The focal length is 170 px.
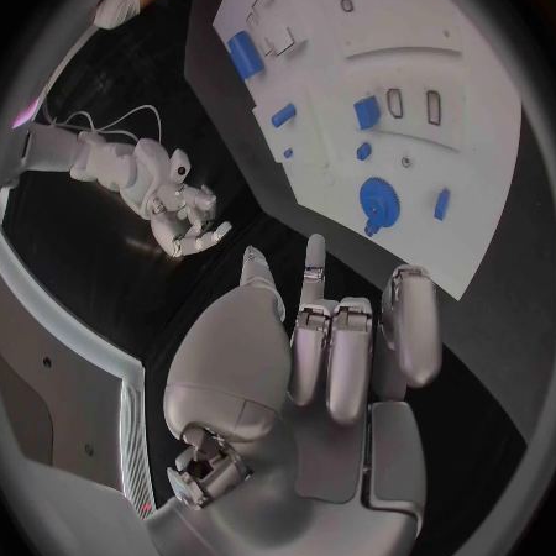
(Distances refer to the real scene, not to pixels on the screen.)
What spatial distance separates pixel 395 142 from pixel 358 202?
0.380 ft

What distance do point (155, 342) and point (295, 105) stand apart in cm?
180.8

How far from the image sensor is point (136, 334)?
1.22 m

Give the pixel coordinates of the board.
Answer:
(471, 147)

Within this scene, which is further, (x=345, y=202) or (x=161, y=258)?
(x=161, y=258)

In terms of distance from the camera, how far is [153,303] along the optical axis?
1235mm

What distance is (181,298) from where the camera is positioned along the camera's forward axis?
53.75 inches

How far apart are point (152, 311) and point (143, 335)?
9.96 inches

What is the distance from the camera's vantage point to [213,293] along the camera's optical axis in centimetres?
114.5

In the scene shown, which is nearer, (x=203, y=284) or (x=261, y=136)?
(x=261, y=136)

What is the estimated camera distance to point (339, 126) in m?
0.17

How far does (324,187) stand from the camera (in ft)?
0.96

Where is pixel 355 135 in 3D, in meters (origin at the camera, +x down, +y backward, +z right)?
(-0.140, -0.162, 0.094)

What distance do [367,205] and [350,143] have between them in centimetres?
7.1

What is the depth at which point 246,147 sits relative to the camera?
44.3cm

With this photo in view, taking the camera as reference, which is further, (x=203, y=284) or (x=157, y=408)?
(x=203, y=284)

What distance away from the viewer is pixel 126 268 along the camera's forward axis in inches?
40.27

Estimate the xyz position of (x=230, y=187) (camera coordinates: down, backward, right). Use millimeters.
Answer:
(-544, -1141, -354)
